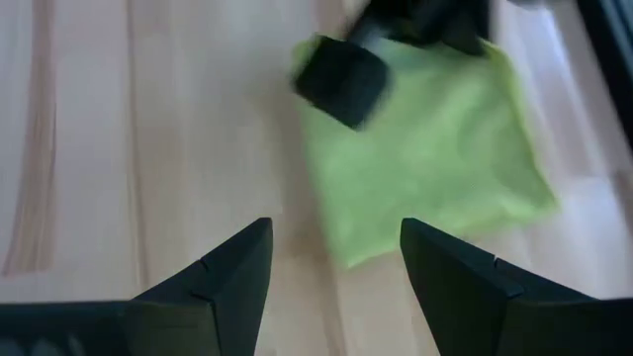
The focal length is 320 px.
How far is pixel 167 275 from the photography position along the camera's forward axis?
20.9 cm

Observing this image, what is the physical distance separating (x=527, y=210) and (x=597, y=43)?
150mm

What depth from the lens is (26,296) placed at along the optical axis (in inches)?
8.06

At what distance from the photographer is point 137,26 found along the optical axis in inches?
9.66

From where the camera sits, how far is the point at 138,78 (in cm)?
23.7

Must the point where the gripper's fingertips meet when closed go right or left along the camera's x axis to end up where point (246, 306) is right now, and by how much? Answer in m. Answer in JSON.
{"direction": "left", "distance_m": 0.026}

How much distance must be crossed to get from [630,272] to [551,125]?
4.41 inches

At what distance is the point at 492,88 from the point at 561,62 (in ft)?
0.263

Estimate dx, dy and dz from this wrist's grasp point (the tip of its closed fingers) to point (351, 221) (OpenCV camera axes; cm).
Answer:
(1.5, 1.0, 11.0)

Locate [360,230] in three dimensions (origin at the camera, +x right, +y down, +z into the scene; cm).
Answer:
(3.1, 3.5, 21.8)

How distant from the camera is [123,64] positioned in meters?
0.239

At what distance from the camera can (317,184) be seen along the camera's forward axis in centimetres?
22.3

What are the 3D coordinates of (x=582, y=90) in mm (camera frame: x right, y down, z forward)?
(204, -67, 242)

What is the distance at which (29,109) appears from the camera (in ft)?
0.755

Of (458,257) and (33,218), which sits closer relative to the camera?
(458,257)

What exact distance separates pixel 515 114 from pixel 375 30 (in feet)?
0.397

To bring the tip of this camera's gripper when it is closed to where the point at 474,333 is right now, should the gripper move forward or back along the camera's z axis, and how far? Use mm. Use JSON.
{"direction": "back", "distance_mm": 40}

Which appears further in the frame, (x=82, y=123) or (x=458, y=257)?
(x=82, y=123)

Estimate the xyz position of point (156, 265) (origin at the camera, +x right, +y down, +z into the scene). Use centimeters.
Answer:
(-10.4, 5.7, 21.0)

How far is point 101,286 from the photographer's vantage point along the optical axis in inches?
8.14

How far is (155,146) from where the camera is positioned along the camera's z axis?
22.6 centimetres

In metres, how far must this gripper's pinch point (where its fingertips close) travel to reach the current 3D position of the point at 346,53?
0.087

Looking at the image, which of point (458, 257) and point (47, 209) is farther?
point (47, 209)

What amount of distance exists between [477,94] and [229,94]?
0.175m

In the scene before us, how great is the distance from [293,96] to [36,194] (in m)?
0.190
